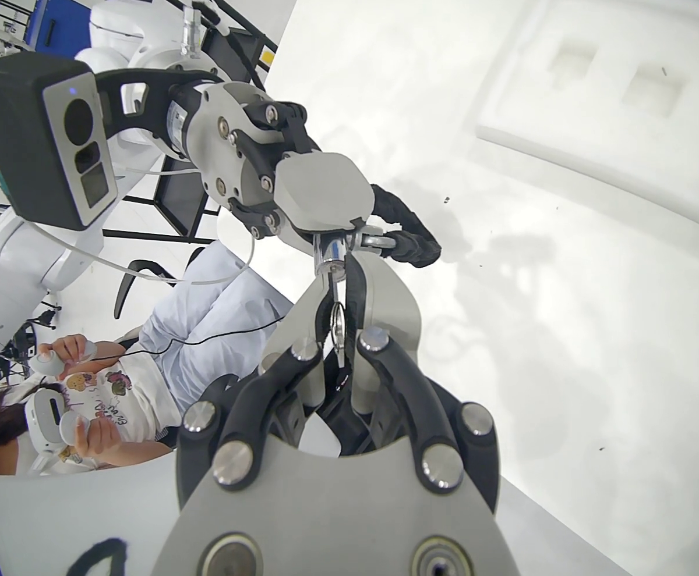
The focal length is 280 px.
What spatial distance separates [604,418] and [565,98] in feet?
1.283

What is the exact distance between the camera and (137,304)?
2.208 metres

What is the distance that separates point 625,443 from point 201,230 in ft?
6.225

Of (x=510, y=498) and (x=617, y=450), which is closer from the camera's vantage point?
(x=617, y=450)

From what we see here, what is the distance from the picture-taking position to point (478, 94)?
14.50 inches

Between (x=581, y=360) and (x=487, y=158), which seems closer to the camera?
(x=581, y=360)

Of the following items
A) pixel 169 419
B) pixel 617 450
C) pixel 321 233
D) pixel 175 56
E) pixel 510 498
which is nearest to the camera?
pixel 321 233

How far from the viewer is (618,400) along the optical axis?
0.317 meters

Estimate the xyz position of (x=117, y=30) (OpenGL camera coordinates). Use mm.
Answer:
(-178, 197, -180)

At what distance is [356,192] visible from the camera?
0.152 meters

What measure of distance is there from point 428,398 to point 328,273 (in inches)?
2.91

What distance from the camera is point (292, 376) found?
81 mm

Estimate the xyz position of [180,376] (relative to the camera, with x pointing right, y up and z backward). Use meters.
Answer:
(-0.478, -0.249, -0.779)

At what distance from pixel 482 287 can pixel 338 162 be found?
31.1 cm

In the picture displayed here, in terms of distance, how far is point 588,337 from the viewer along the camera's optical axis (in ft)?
1.081

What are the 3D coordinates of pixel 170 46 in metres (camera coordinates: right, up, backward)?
(-0.131, 0.176, -0.179)

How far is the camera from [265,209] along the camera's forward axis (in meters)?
0.175

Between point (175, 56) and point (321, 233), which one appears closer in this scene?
point (321, 233)

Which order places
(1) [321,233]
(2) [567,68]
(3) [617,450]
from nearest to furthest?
(1) [321,233]
(2) [567,68]
(3) [617,450]

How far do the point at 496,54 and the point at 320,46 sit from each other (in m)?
0.323

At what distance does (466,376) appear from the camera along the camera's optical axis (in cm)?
40.6

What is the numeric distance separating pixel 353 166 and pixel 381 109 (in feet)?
1.205

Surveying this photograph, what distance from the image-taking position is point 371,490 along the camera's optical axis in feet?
0.192
